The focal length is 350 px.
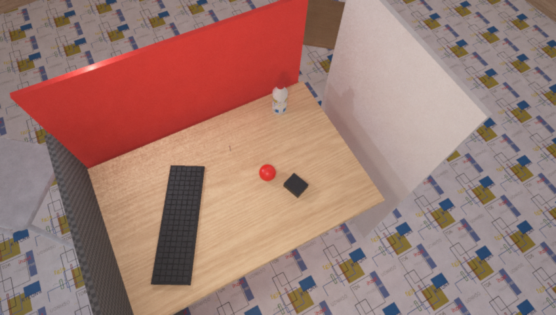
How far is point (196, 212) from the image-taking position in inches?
49.91

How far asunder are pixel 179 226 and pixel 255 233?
0.268 m

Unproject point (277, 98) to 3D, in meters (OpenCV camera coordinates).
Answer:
(-0.004, -0.234, 1.382)

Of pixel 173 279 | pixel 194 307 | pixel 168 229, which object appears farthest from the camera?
pixel 194 307

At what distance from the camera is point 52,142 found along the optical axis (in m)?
1.112

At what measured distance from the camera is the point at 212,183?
133.6 cm

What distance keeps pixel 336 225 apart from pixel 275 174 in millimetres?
291

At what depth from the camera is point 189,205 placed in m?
1.280

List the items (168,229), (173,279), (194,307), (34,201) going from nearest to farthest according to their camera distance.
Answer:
1. (173,279)
2. (168,229)
3. (34,201)
4. (194,307)

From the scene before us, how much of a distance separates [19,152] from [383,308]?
6.892 feet

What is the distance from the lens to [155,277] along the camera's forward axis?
1.162 m

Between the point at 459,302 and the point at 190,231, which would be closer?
the point at 190,231

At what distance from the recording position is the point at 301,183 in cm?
131.4

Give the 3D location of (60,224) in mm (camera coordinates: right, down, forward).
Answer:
(-1300, 402, 2099)

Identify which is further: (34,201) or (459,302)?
(459,302)

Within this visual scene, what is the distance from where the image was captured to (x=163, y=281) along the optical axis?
1159mm

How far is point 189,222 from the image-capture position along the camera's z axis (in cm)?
124.9

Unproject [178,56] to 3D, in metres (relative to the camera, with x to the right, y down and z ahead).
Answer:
(-0.331, -0.338, 1.172)

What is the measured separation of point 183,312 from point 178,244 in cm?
89.0

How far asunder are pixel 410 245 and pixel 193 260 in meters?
1.420

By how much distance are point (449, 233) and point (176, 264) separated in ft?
5.558

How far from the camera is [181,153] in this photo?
4.559 ft
